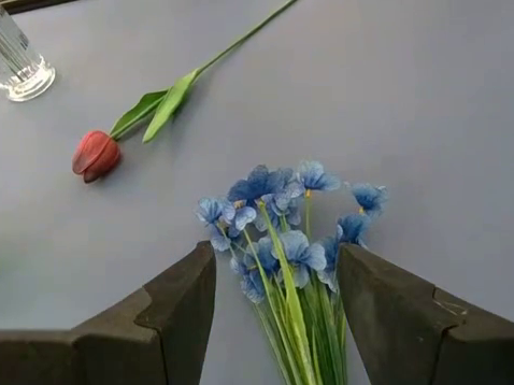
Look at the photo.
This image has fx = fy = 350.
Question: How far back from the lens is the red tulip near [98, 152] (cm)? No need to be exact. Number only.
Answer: 30

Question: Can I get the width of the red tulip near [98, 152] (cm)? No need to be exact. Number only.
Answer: 4

